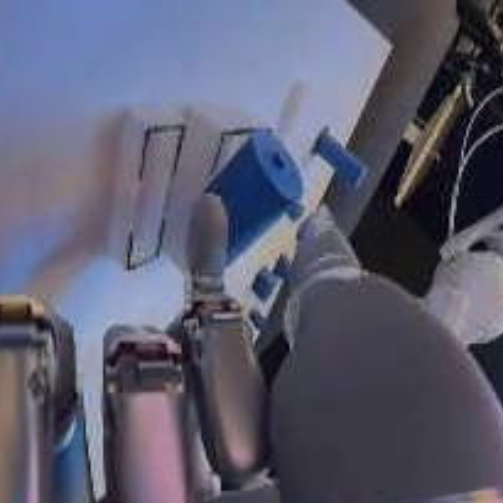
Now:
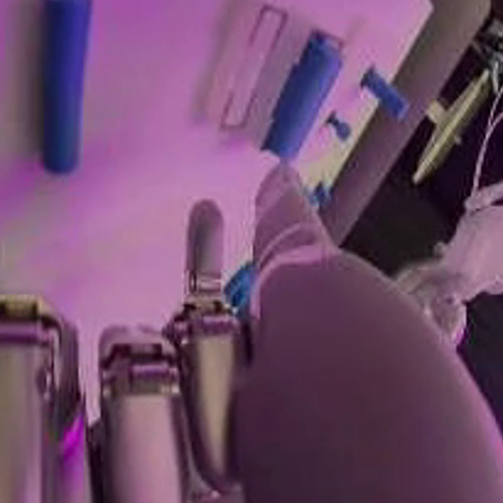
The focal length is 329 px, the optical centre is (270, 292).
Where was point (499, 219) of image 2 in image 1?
[477, 268]
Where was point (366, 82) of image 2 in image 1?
[318, 148]
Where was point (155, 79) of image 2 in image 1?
[33, 247]
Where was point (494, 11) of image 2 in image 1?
[461, 27]
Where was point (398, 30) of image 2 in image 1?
[353, 81]
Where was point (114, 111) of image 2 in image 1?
out of view
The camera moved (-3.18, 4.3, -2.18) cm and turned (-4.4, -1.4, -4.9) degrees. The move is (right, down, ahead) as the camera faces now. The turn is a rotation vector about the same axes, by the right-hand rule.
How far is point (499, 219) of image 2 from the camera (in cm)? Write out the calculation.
In image 1: (477, 268)
Lens distortion: too large to triangulate
Estimated depth ~ 31.8 cm
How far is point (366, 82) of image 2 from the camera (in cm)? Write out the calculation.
In image 1: (318, 148)
Lens distortion: too large to triangulate
Estimated depth ~ 25.0 cm
